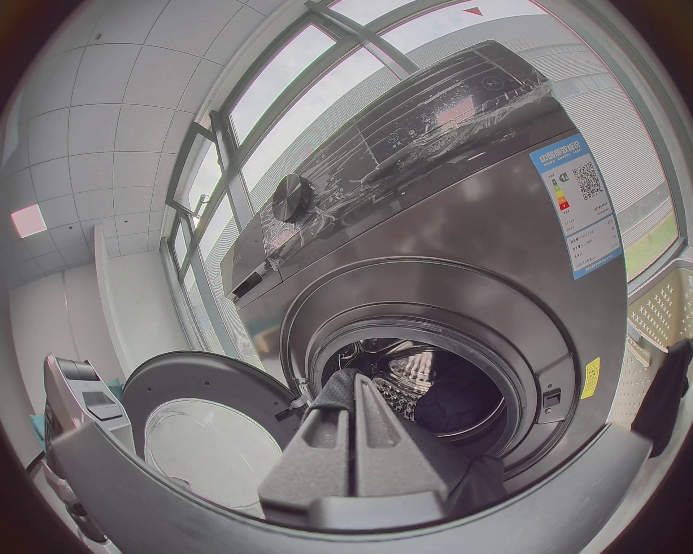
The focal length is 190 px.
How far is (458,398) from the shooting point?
1.065 ft

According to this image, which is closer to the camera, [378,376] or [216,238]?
[378,376]

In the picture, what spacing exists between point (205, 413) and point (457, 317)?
422 millimetres

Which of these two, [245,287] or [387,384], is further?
[387,384]

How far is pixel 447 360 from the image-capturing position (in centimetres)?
45.2

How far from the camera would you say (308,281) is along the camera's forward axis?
237 millimetres

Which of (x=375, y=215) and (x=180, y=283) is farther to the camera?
(x=180, y=283)

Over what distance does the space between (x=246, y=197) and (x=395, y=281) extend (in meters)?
1.690

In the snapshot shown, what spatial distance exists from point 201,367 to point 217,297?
7.707 feet

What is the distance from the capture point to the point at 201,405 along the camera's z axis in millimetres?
240

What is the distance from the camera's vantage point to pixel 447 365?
453 mm

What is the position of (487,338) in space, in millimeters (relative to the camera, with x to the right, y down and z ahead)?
(137, 59, 152)

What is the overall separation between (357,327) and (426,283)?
96 millimetres

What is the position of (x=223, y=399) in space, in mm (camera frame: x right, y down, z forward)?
(-217, 215, 256)

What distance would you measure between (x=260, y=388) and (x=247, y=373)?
3.6 centimetres

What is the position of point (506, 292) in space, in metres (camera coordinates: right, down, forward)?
(0.138, 0.013, 0.132)

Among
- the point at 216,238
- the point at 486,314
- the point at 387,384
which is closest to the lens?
the point at 486,314

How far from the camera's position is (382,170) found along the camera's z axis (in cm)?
14.9

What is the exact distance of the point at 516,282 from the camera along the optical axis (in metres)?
0.123

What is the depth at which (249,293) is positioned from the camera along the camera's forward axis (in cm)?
32.3

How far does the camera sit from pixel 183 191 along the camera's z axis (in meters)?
2.053

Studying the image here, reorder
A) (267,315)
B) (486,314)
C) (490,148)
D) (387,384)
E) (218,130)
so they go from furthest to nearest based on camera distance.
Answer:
(218,130) → (387,384) → (267,315) → (486,314) → (490,148)

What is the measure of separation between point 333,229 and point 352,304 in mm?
90
